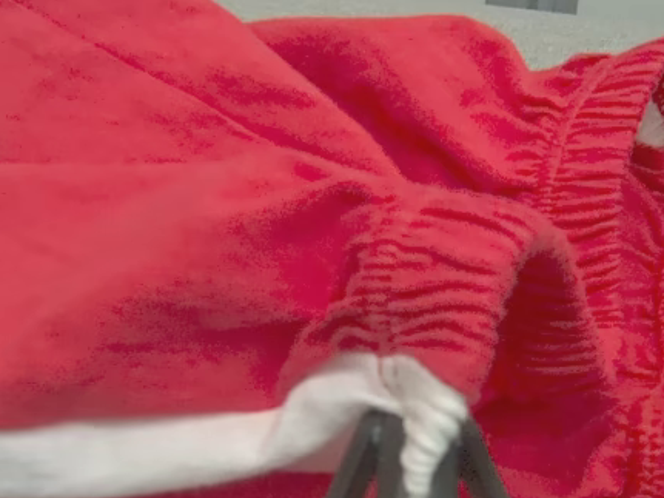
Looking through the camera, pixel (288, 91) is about 16.8 cm away.
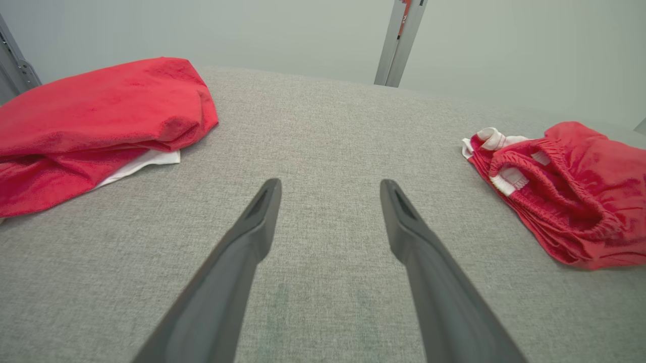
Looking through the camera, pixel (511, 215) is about 21.0 cm away.
